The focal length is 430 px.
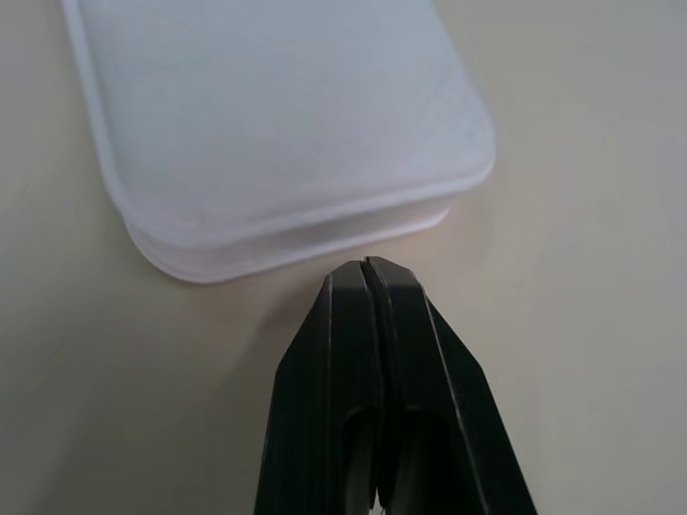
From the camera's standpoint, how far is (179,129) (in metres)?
0.09

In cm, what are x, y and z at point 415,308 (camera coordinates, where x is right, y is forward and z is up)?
(1.3, 6.9, -0.8)

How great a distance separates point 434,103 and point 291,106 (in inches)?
1.40

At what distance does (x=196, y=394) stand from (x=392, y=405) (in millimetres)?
46

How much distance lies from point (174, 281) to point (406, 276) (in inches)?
1.96

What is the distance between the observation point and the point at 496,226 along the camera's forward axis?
11.5cm

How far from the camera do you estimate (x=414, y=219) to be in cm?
10.6

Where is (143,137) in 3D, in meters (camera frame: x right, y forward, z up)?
(-0.040, 0.087, 0.025)

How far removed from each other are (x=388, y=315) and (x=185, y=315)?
46 millimetres

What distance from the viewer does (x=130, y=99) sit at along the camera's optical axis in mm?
88

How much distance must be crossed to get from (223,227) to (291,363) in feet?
0.12

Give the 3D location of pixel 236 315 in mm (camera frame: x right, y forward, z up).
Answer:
(-22, 93, -13)

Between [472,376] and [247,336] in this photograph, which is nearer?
[472,376]

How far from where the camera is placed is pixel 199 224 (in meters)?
0.09

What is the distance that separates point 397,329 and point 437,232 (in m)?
0.05

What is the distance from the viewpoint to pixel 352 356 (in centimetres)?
6.1

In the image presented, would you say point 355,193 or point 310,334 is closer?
point 310,334

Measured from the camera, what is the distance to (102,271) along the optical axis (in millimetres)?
87

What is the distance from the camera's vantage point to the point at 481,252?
111mm

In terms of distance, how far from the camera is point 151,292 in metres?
0.09

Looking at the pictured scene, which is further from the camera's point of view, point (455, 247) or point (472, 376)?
point (455, 247)
